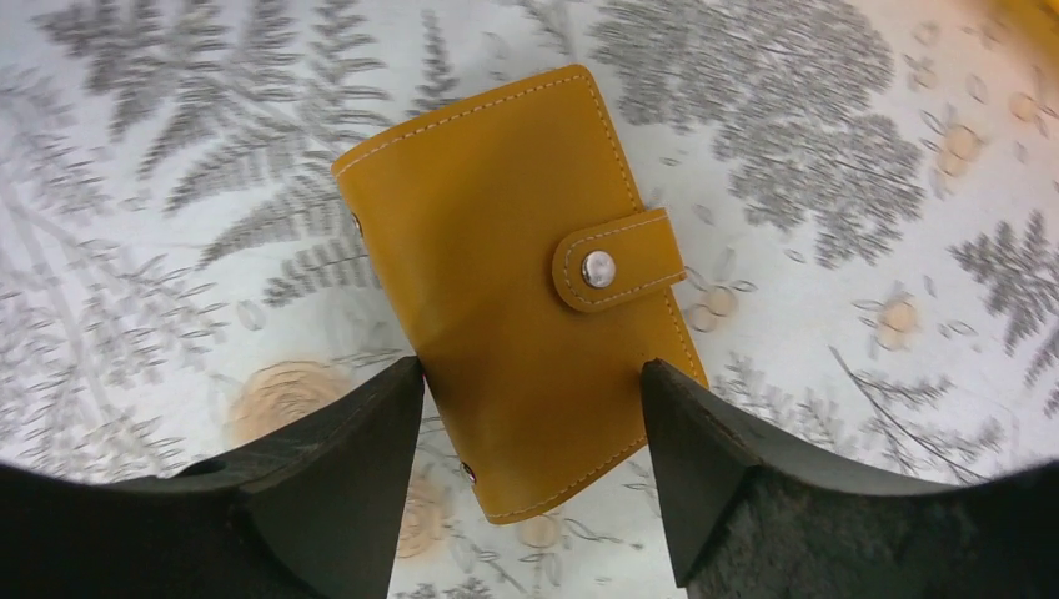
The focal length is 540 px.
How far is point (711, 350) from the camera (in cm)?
16.9
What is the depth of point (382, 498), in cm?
11.0
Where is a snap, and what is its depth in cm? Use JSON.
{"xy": [598, 268], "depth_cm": 13.8}
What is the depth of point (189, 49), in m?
0.156
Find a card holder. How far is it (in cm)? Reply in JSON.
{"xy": [512, 287], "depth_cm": 13.7}
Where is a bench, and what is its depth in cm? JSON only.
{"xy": [812, 150], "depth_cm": 17.0}
